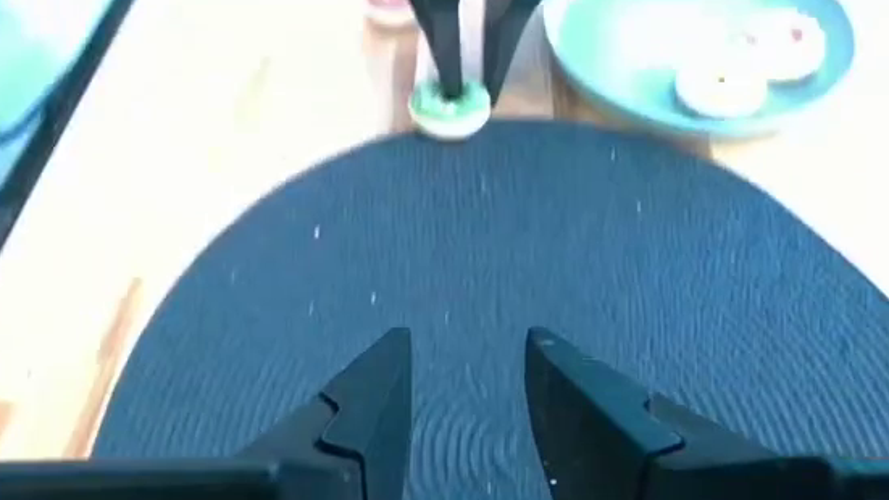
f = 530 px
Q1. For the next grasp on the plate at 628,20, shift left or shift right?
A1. right

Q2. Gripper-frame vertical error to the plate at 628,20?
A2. 8.2 centimetres up

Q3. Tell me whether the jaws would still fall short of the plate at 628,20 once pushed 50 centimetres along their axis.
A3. nope

